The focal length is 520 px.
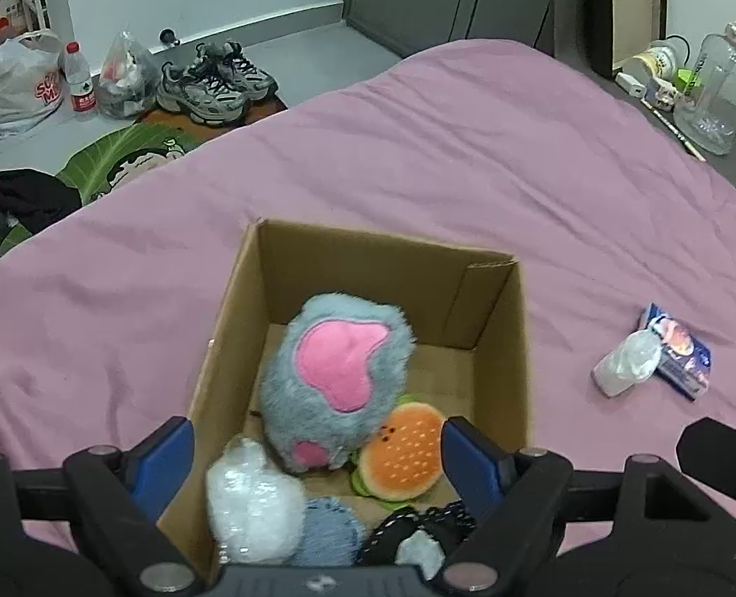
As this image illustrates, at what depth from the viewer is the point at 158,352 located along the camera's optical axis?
1.012 ft

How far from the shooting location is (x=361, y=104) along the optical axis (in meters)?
0.486

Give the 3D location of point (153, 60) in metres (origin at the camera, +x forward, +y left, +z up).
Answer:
(1.037, 0.488, 0.559)

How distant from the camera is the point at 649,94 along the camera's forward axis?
687 millimetres

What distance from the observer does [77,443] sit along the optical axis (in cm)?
25.7

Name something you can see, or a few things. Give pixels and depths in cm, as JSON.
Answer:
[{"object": "pink bedsheet", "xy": [463, 165], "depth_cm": 45.1}, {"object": "open brown cardboard box", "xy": [381, 284], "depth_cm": 29.6}, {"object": "orange burger plush", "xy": [405, 451], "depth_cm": 26.1}, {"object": "white crinkly bag", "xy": [254, 498], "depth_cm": 21.7}, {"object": "blue printed packet", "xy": [680, 350], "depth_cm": 33.5}, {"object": "white plastic wad", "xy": [627, 363], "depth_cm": 30.5}]

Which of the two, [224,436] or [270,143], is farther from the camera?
[270,143]

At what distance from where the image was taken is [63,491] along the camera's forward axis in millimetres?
80

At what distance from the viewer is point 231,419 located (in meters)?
0.261

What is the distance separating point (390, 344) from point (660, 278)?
299 millimetres

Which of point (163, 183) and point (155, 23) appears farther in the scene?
point (155, 23)

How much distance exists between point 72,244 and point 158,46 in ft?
3.517

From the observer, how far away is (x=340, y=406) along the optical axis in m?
0.242

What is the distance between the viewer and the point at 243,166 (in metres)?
0.416

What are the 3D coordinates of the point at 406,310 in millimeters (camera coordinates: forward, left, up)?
(312, -23, -7)

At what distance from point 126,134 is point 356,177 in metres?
0.870

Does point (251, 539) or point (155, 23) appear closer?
point (251, 539)

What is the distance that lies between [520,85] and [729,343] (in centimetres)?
36.8
